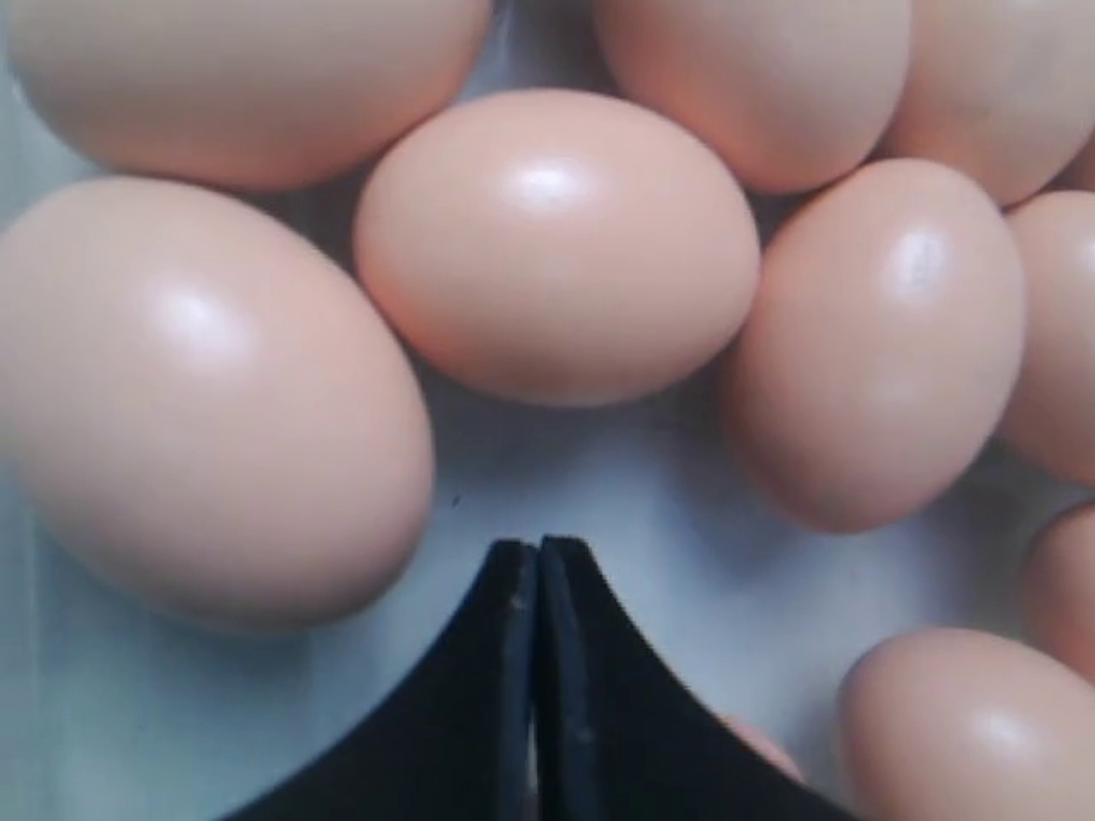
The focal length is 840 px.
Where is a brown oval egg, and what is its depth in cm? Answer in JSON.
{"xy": [214, 426], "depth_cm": 8.4}
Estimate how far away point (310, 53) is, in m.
0.094
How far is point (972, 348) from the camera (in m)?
0.118
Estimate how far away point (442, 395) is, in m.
0.138
